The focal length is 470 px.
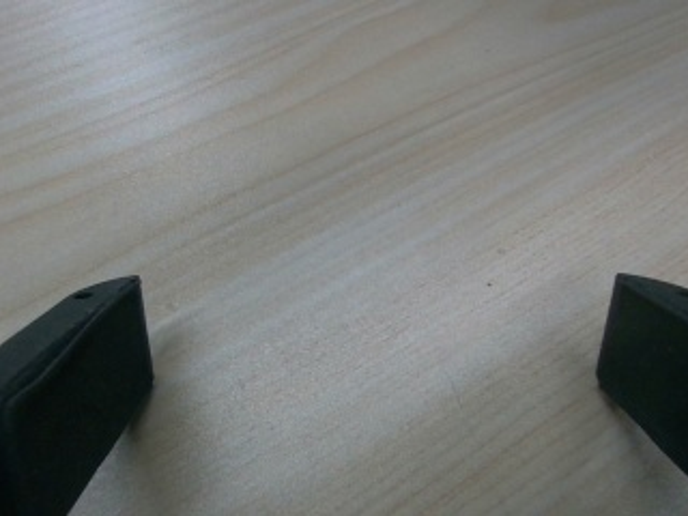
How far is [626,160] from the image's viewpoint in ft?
0.501

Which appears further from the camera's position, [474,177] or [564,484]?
[474,177]

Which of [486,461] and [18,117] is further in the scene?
[18,117]

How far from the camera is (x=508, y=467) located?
10.9 centimetres

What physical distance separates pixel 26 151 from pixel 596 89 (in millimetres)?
195

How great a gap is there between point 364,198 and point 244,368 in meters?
0.061

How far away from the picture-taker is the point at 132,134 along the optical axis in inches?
6.00

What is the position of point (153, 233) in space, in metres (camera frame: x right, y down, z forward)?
(-0.056, -0.007, 0.135)

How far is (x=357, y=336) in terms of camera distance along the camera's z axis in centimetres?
12.2

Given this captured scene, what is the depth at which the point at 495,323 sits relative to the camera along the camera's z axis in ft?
0.411

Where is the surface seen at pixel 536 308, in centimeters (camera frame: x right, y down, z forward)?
(5.2, 1.4, 12.8)

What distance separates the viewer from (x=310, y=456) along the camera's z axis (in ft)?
0.356

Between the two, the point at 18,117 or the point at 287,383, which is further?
the point at 18,117

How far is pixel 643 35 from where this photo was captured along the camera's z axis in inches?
7.15

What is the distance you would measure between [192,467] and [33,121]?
12.6 centimetres

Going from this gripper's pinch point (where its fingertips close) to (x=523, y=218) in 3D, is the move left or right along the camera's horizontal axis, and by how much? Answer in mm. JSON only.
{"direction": "right", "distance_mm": 46}

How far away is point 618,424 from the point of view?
114 mm

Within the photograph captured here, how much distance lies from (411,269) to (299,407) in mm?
48

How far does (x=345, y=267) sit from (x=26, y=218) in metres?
0.096

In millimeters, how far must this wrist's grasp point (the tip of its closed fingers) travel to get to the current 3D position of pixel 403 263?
22

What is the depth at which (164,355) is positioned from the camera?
0.388 ft

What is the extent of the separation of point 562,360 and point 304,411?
67 mm

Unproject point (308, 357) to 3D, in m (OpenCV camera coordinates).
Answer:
(-0.009, 0.026, 0.119)

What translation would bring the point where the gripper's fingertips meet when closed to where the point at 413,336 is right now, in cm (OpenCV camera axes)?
(1.1, 1.3, 0.9)

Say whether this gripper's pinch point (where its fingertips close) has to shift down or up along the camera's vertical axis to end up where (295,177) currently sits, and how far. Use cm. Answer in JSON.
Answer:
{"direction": "up", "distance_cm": 3.3}
